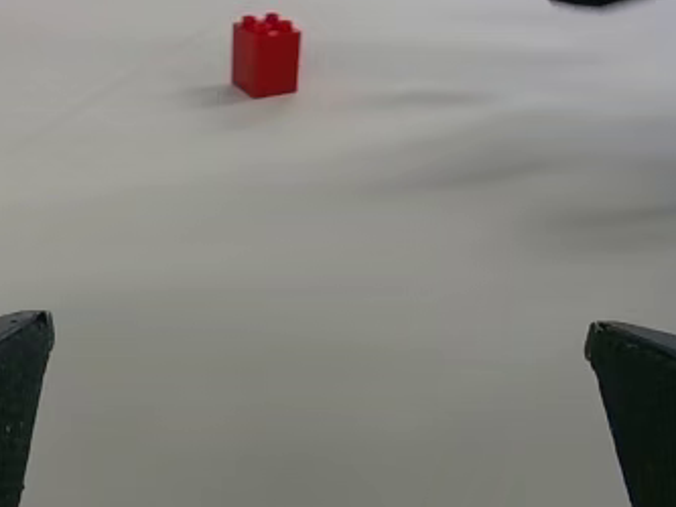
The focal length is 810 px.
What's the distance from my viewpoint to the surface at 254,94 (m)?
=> About 0.484 metres.
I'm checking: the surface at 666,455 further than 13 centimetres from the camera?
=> No.
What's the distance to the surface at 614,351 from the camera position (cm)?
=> About 10.1 centimetres.
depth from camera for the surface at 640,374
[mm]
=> About 93 millimetres.
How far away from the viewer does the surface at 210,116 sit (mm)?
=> About 460 millimetres.
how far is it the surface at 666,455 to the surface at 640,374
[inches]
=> About 0.4 inches.
